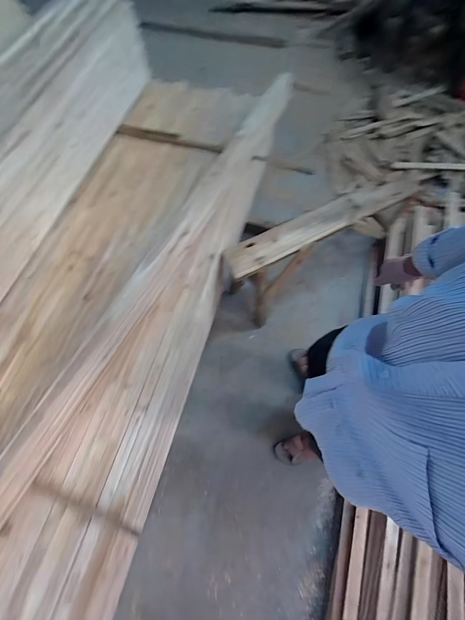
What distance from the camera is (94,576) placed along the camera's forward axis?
79.9cm

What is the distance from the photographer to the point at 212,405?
1329 mm

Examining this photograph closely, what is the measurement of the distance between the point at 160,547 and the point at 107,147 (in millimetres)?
1758

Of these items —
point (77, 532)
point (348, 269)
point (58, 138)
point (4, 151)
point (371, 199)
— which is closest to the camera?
point (77, 532)

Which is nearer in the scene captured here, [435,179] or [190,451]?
[190,451]

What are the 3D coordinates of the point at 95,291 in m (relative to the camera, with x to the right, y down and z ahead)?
(-0.528, -0.070, 1.170)

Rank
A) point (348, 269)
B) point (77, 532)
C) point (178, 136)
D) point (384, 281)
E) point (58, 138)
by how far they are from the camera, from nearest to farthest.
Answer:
1. point (384, 281)
2. point (77, 532)
3. point (58, 138)
4. point (178, 136)
5. point (348, 269)

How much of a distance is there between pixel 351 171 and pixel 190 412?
173.0 cm

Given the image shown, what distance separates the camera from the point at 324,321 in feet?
5.282

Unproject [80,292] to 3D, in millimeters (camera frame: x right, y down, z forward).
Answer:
(-576, -65, 1155)

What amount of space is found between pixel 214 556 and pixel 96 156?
5.883ft

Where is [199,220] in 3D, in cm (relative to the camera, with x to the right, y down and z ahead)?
(-14.1, -38.3, 129.6)

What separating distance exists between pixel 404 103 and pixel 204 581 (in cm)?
289.4

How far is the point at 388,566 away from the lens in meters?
1.042

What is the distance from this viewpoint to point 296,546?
119.0 centimetres

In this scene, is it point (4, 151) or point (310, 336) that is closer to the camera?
point (4, 151)

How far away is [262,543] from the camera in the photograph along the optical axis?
1.184 m

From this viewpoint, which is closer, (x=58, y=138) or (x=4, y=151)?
(x=4, y=151)

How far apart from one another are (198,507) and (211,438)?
0.257m

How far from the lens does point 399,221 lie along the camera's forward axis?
1606 mm

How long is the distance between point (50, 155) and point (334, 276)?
1.487 m

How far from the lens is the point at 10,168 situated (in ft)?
3.728

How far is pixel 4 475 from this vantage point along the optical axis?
2.663ft
